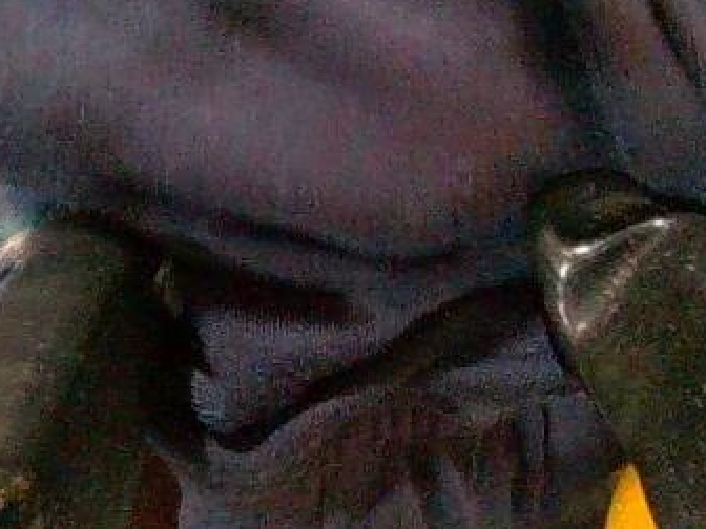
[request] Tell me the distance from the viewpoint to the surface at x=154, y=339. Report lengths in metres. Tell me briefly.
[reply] The surface at x=154, y=339 is at a depth of 0.084 m.
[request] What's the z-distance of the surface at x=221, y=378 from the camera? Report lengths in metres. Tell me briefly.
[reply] The surface at x=221, y=378 has a depth from the camera of 0.093 m.
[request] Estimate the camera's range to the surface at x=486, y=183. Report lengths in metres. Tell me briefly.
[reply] The camera sees the surface at x=486, y=183 at a depth of 0.092 m.
